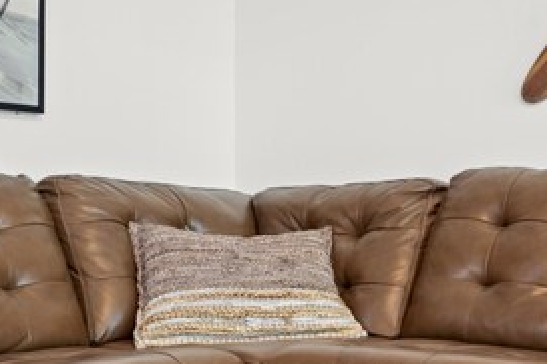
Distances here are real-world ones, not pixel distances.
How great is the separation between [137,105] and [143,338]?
1.15m

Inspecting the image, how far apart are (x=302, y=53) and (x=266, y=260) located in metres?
1.13

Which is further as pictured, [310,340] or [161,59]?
[161,59]

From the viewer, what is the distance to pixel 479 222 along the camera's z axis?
2.66 m

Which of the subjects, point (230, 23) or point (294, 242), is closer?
point (294, 242)

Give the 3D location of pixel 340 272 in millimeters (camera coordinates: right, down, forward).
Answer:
(193, 261, 2813)

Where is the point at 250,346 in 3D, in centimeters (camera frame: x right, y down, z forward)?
(-6, 41, 239)

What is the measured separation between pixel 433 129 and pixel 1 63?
1.38 metres

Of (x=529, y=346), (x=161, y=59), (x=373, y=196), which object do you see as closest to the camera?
(x=529, y=346)

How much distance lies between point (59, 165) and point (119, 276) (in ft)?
2.00

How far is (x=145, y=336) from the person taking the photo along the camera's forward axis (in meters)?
2.45

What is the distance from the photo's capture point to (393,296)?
2.68 meters

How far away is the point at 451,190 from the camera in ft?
9.24

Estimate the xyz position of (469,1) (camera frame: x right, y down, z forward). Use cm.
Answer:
(62, -57, 316)

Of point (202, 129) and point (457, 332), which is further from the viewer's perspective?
point (202, 129)

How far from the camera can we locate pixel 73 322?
8.33 ft

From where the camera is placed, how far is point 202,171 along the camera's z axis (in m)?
3.61

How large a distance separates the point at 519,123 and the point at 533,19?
32 cm

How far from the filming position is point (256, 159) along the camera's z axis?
3.68 meters

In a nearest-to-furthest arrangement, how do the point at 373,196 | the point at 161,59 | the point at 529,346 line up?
the point at 529,346, the point at 373,196, the point at 161,59

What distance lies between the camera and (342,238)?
288cm

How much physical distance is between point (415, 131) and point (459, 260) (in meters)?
0.74

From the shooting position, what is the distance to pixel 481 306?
98.5 inches
